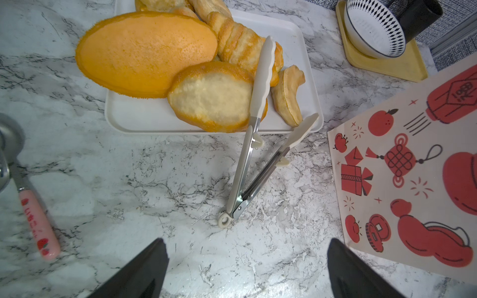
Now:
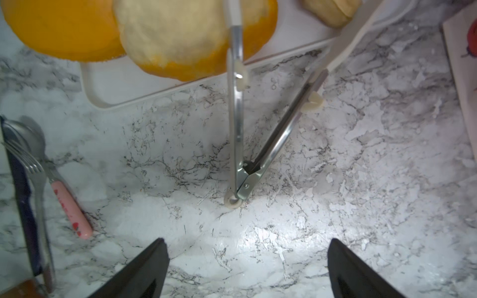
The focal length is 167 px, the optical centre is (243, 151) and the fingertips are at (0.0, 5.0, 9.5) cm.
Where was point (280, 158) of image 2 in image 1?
[257, 193]
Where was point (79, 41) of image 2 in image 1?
[130, 82]
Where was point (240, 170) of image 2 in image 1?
[239, 197]
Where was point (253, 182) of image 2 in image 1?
[243, 207]
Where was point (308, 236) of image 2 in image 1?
[272, 251]
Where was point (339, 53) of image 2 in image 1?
[296, 140]
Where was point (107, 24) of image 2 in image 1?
[161, 81]
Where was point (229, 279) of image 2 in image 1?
[210, 294]
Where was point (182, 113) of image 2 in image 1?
[191, 150]
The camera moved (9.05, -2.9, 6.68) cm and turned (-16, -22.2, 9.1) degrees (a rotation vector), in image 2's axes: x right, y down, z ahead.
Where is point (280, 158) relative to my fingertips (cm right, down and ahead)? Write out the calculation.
Same point in image 1: (257, 193)
Lens distortion: small
Without the rotation = (257, 193) rotated by (16, 22.2, -9.1) degrees = (330, 139)
Parallax in x = 330 - 280 = 50 px
Pixels from centre = 330 - 243 = 87 px
Depth = (focal length * move right - pixels from centre * move ahead) / parallax = (167 * 9.05 - 87 * 6.68) / 50 = (1511.35 - 581.16) / 50 = 930.19 / 50 = 18.6 cm
Right of the camera = (x - centre x) * depth / focal length = (280 - 243) * 18.6 / 167 = 4.1 cm
Down from the camera = (y - centre y) * depth / focal length = (158 - 151) * 18.6 / 167 = 0.8 cm
From the fingertips = (right, down, depth) - fingertips = (4.1, 0.8, 18.6) - (0.0, 5.0, 9.5) = (4.1, -4.2, 9.1) cm
If I closed now, would that point be between the fingertips? no
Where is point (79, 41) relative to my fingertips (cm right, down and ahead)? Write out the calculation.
Same point in image 1: (130, 82)
Lens distortion: small
Without the rotation = (130, 82) rotated by (16, 22.2, -9.1) degrees = (187, 53)
Parallax in x = 187 - 79 = 108 px
Pixels from centre = 187 - 243 = -56 px
Depth = (focal length * move right - pixels from centre * move ahead) / parallax = (167 * 9.05 - (-56) * 6.68) / 108 = (1511.35 - (-374.08)) / 108 = 1885.43 / 108 = 17.5 cm
Right of the camera: about -17.3 cm
Down from the camera: about -10.9 cm
From the fingertips = (right, down, depth) - fingertips = (-17.3, -10.9, 17.5) - (0.0, 5.0, 9.5) = (-17.3, -15.9, 8.0) cm
If I closed now, would that point be between the fingertips? no
